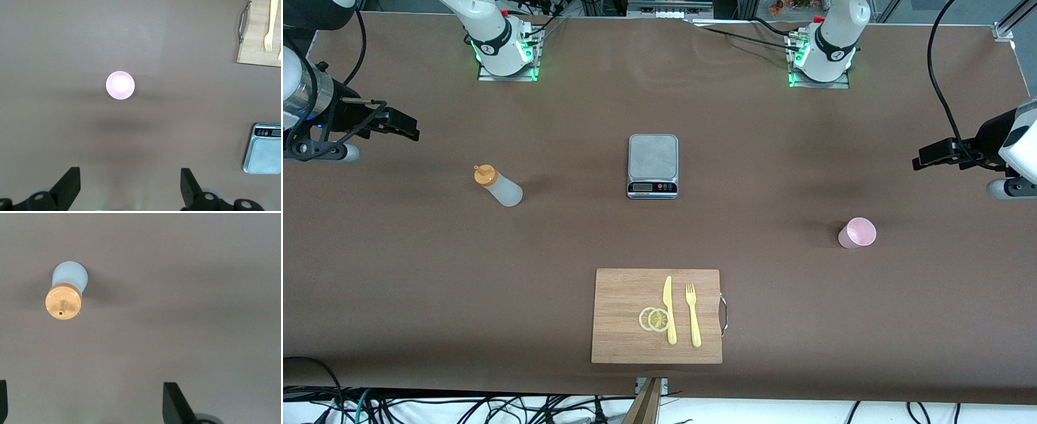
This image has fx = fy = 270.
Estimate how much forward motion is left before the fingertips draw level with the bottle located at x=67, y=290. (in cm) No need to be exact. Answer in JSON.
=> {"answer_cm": 23}
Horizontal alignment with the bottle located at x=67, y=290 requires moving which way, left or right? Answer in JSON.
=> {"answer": "left"}
